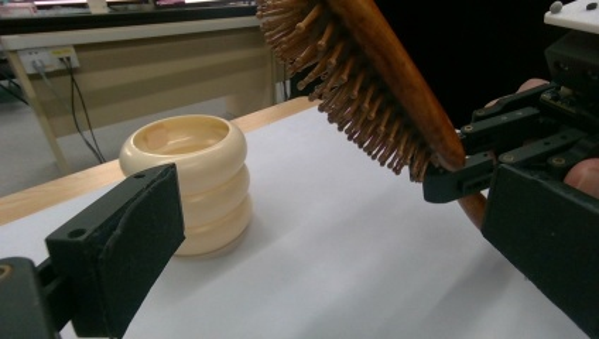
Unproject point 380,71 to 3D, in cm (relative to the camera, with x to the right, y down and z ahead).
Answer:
(3.4, -4.1, 12.8)

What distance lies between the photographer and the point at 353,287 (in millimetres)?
246

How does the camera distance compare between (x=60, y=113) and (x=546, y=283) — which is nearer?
(x=546, y=283)

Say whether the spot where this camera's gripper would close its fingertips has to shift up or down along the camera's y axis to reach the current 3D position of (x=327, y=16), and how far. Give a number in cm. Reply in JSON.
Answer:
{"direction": "up", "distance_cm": 6.3}

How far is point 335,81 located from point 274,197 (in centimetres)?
22.9

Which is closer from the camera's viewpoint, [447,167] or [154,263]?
[154,263]

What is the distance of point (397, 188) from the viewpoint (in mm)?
360

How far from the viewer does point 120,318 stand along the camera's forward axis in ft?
0.21

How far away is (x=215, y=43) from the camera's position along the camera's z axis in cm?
149.8

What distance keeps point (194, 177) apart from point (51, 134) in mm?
1406

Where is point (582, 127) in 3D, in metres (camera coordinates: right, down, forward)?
(0.165, -0.024, 0.177)

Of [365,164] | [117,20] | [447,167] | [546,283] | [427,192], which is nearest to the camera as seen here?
[546,283]

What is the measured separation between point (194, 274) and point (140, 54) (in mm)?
1352

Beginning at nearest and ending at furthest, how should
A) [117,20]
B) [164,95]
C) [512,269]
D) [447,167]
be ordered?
1. [447,167]
2. [512,269]
3. [117,20]
4. [164,95]

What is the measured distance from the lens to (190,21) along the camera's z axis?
1.35m

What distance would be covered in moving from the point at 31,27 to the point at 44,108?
0.29m

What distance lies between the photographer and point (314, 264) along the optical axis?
266 millimetres

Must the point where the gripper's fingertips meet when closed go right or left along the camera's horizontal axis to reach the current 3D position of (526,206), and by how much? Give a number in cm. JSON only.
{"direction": "right", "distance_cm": 4.9}

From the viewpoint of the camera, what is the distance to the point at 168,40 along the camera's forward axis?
136.4 cm

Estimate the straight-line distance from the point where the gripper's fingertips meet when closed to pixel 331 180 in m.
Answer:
0.27

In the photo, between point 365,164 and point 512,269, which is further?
point 365,164

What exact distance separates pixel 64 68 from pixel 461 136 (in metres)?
1.46

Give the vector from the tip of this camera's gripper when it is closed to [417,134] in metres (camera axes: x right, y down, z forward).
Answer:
(0.047, -0.019, 0.035)

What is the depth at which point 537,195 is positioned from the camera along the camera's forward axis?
0.08 meters

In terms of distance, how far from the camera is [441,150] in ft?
0.48

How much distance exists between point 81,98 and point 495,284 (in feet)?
4.92

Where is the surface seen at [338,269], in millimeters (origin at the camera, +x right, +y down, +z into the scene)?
(33, 85, 262)
